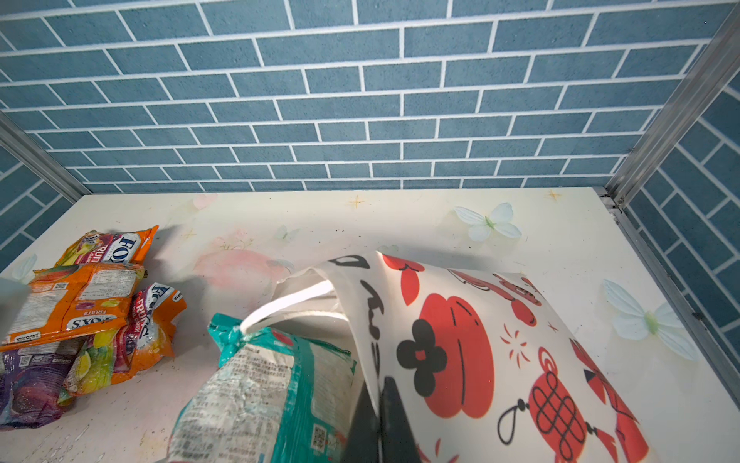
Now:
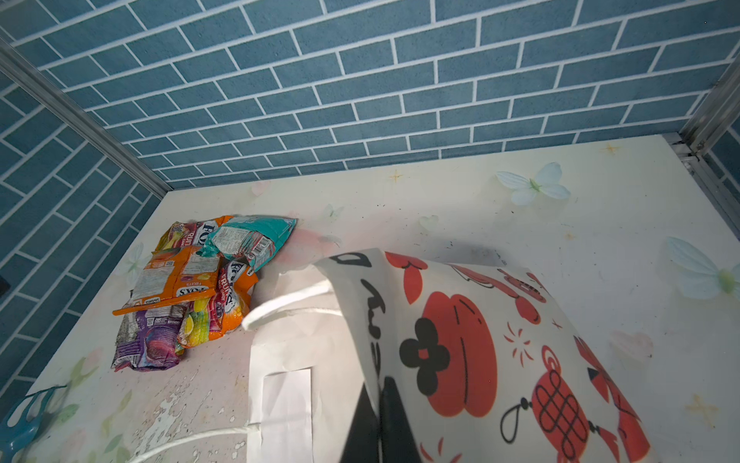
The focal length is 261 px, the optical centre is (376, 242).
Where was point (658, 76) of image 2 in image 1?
[590, 137]
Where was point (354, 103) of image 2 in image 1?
[317, 123]
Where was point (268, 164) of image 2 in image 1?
[215, 175]
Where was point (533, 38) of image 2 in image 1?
[491, 88]
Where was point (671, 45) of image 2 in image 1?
[600, 112]
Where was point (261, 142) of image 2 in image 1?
[209, 150]
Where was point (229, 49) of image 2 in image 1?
[179, 46]
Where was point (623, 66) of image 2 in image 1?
[563, 124]
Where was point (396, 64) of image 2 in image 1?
[363, 91]
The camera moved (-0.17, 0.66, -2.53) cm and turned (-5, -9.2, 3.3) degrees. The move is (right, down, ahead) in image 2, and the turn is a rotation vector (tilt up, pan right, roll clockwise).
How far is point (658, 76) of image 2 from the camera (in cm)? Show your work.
Match in image 1: (590, 137)
Lens distortion: small, but non-square pixels can throw off triangulation
Depth ~ 39.8 cm
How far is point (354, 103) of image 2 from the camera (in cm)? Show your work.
Match in image 1: (317, 123)
Lens distortion: small, but non-square pixels can throw off triangulation
Depth ~ 48.8 cm
